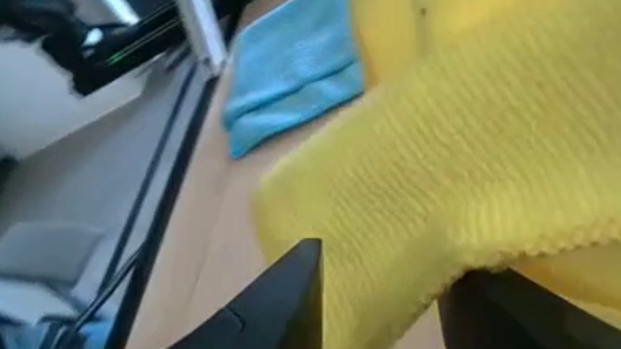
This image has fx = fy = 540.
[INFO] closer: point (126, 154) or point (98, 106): point (126, 154)
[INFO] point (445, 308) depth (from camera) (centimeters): 9.7
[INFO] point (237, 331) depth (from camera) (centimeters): 6.7
